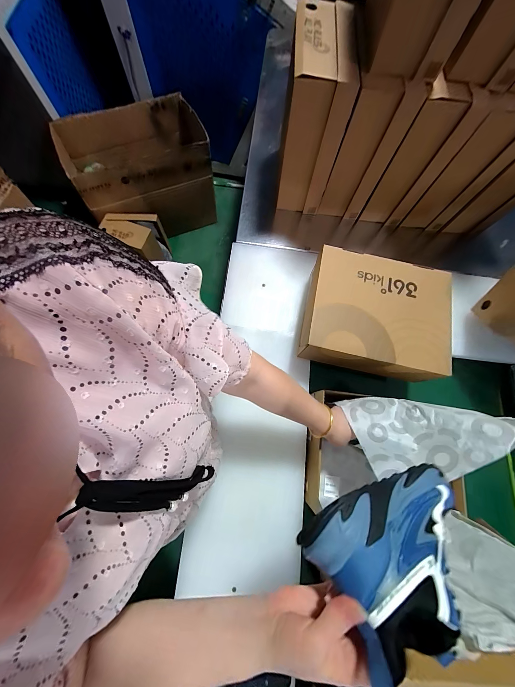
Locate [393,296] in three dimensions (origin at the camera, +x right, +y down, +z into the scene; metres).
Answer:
(0.297, -0.103, 0.553)

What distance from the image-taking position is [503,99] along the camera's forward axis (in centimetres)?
44.3

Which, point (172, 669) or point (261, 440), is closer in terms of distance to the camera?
point (172, 669)

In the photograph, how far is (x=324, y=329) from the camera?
20.30 inches

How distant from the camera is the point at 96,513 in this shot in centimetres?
21.6

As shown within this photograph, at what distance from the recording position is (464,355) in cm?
66.6

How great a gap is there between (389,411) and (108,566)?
48.0cm

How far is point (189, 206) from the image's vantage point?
1.21 metres

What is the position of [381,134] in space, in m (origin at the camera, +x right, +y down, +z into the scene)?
(0.258, -0.437, 0.528)

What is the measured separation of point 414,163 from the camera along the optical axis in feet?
1.88

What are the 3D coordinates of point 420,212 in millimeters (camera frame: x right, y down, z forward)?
(444, -355, 687)

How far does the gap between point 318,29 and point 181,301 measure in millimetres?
628

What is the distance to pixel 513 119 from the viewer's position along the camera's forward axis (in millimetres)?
465

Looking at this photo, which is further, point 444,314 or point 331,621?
point 444,314

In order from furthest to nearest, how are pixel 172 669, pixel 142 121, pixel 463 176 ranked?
pixel 142 121, pixel 463 176, pixel 172 669

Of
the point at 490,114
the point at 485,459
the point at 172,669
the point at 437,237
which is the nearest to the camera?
the point at 172,669

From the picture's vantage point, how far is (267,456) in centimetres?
58.3

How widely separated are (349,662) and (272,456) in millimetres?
361

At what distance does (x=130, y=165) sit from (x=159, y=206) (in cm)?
18.5

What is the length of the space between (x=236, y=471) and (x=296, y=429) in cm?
17.0

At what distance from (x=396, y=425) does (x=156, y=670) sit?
1.505 feet

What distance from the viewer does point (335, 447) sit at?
1.995 feet

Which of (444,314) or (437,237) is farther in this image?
(437,237)
